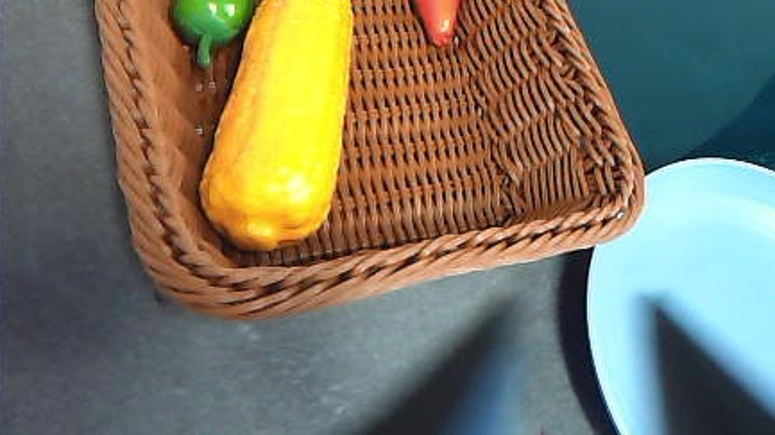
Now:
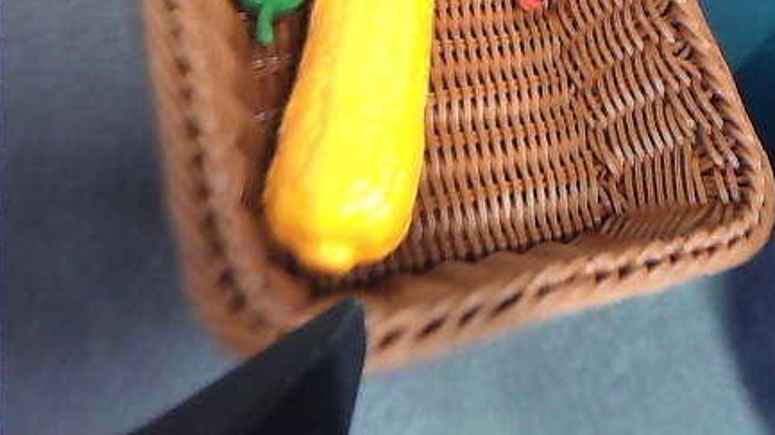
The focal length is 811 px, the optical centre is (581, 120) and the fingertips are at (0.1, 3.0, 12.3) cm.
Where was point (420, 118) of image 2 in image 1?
[338, 124]
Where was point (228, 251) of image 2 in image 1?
[168, 219]
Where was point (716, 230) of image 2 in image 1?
[592, 211]
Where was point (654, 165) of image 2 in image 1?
[547, 170]
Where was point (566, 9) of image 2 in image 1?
[473, 45]
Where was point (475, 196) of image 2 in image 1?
[389, 197]
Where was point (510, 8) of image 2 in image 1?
[425, 44]
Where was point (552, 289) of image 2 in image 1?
[445, 253]
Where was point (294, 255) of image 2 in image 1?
[226, 232]
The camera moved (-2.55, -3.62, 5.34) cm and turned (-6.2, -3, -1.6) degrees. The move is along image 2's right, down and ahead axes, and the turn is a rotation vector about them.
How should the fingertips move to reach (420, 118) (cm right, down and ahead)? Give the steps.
In image 1: (338, 124)
Lens distortion: small
Corrected for the turn = (338, 124) rotated by (6.2, 3, 1.6) degrees = (384, 30)
Disparity in y = 30 - 118 = -88 px
Pixels from centre = 30 - 120 = -90 px
Depth = (focal length * move down - pixels from centre * move ahead) / disparity = (811 * (-3.62) - (-90) * 5.34) / (-88) = (-2935.82 - (-480.6)) / (-88) = -2455.22 / (-88) = 27.9 cm
Right of the camera = (x - centre x) * depth / focal length = (420 - 581) * 27.9 / 811 = -5.5 cm
Down from the camera = (y - centre y) * depth / focal length = (118 - 120) * 27.9 / 811 = -0.1 cm
From the fingertips = (right, down, depth) - fingertips = (-5.5, -0.1, 27.9) - (0.1, 3.0, 12.3) = (-5.6, -3.1, 15.6) cm
Is that point where the fingertips would close? no
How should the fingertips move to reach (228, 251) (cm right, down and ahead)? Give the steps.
In image 1: (168, 219)
Lens distortion: small
Corrected for the turn = (168, 219) rotated by (6.2, 3, 1.6) degrees = (221, 119)
Disparity in y = 119 - 251 = -132 px
Pixels from centre = 119 - 120 = -1 px
Depth = (focal length * move down - pixels from centre * move ahead) / disparity = (811 * (-3.62) - (-1) * 5.34) / (-132) = (-2935.82 - (-5.34)) / (-132) = -2930.48 / (-132) = 22.2 cm
Right of the camera = (x - centre x) * depth / focal length = (228 - 581) * 22.2 / 811 = -9.7 cm
Down from the camera = (y - centre y) * depth / focal length = (251 - 120) * 22.2 / 811 = 3.6 cm
From the fingertips = (right, down, depth) - fingertips = (-9.7, 3.6, 22.2) - (0.1, 3.0, 12.3) = (-9.8, 0.6, 9.9) cm
Is that point where the fingertips would close? no
